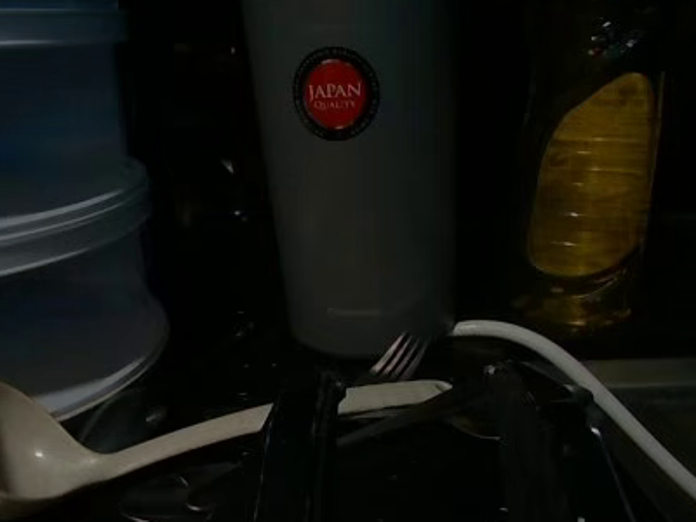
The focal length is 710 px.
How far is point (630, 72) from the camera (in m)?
0.429
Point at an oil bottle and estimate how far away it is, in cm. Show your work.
Pixel: (590, 129)
Edge pixels: (523, 131), (656, 143)
Size in the image = √((656 − 523)² + (143 − 131)²) = 134 px
True size ≈ 8.4 cm
Depth = focal length × true size / size in the image = 710 × 8.4 / 134 = 44.5 cm
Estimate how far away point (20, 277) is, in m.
0.339
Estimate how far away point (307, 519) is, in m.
0.073
